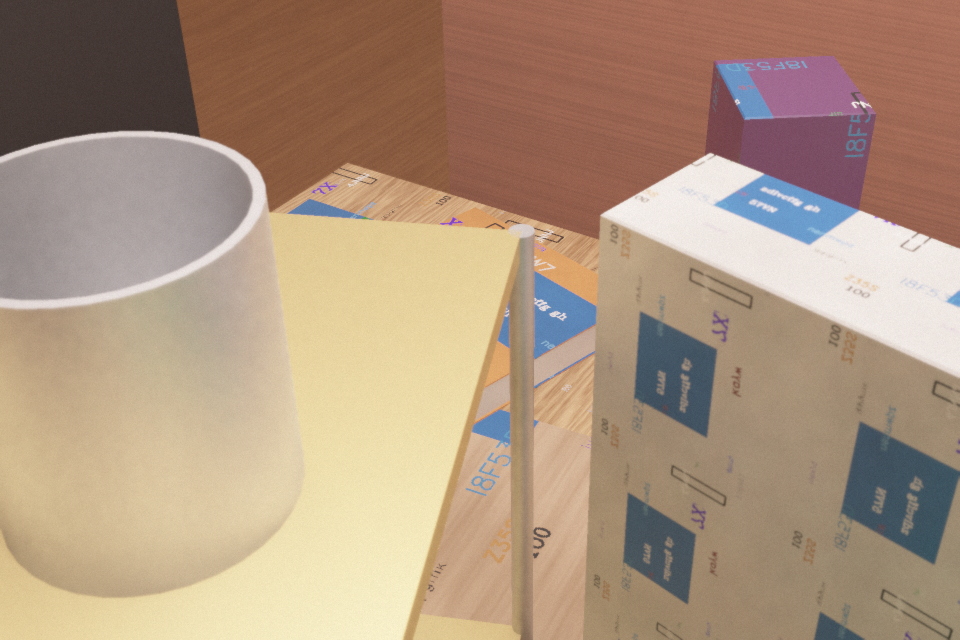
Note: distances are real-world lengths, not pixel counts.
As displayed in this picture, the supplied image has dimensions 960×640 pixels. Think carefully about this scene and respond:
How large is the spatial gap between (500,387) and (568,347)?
0.190ft

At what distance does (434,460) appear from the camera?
345 millimetres

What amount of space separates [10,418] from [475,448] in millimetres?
443

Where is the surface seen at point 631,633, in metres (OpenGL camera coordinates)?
(0.055, -0.115, -0.437)

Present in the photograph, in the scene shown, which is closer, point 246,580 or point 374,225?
point 246,580

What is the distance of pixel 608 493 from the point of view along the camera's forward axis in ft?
1.35

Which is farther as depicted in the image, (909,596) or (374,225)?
(374,225)

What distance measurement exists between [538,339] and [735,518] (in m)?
0.39

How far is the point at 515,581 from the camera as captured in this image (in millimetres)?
553

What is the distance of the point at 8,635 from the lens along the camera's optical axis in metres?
0.29

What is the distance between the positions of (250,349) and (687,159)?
0.77 meters

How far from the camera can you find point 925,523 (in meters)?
0.31

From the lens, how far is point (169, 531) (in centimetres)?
29.5

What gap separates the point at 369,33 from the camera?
3.32 m

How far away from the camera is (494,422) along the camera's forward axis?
72.0cm

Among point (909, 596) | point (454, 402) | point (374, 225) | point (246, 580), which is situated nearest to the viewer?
point (246, 580)

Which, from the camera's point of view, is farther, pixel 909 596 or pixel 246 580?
pixel 909 596

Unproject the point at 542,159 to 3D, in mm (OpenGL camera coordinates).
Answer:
(57, 147, -1093)

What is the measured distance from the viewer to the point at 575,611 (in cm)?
59.8

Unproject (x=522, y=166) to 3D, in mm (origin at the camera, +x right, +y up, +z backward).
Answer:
(40, 143, -1110)

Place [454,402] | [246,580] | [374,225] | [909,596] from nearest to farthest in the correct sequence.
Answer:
1. [246,580]
2. [909,596]
3. [454,402]
4. [374,225]

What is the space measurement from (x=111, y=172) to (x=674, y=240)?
0.16 metres

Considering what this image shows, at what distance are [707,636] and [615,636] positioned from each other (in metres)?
0.05
